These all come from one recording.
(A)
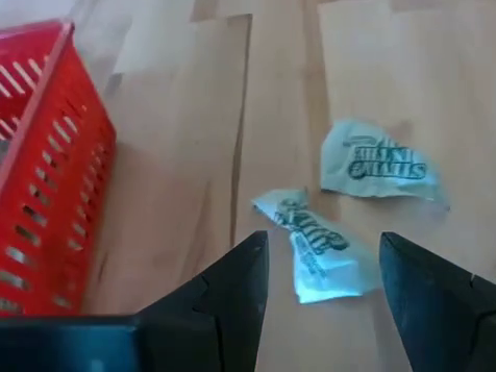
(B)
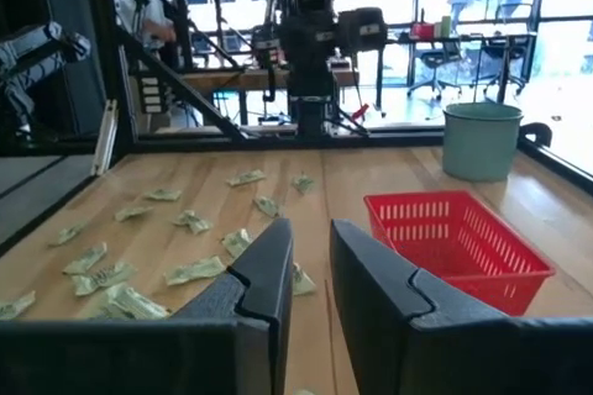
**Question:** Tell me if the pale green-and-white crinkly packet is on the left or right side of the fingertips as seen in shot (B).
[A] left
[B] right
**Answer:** [A]

